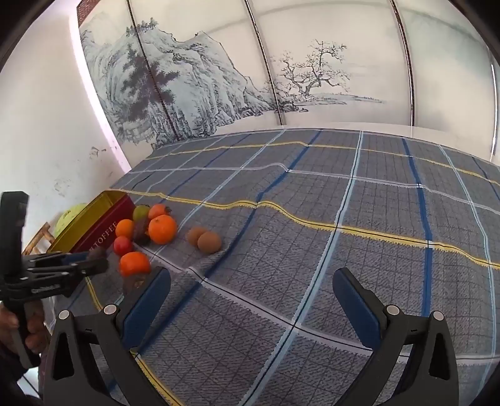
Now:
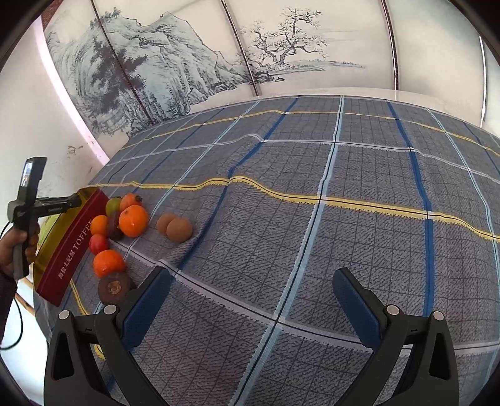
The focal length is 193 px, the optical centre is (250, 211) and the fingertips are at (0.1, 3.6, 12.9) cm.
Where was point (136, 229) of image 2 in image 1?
[165, 237]
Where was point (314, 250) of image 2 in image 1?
[328, 269]
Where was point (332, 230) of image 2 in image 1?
[345, 253]
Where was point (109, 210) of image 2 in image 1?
[137, 216]
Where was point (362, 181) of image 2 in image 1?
[373, 213]
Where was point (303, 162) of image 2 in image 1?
[324, 194]
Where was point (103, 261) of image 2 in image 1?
[131, 261]
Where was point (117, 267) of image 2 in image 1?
[144, 269]
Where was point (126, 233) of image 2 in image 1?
[154, 240]
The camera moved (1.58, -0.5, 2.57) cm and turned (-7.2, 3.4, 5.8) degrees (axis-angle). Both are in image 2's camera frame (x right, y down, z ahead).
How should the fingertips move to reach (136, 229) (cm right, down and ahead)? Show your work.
Match in image 1: (165, 237)
Lens distortion: too large to triangulate
Depth ≈ 19.8 cm
Right of the camera ≈ -13.4 cm
Down from the camera ≈ 2.1 cm
Offset = (right, down, depth) − fingertips = (-13.4, 2.1, 19.8) − (0.1, 3.6, 12.9) = (-13.5, -1.5, 6.9) cm
Would the fingertips close on that exact spot? no
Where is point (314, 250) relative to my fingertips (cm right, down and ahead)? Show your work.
Match in image 1: (328, 269)
Lens distortion: too large to triangulate
Depth ≈ 13.8 cm
Right of the camera ≈ 4.8 cm
Down from the camera ≈ 2.9 cm
Offset = (right, down, depth) − fingertips = (4.8, 2.9, 13.8) − (0.1, 3.6, 12.9) = (4.7, -0.7, 0.9) cm
Would the fingertips close on that exact spot? maybe
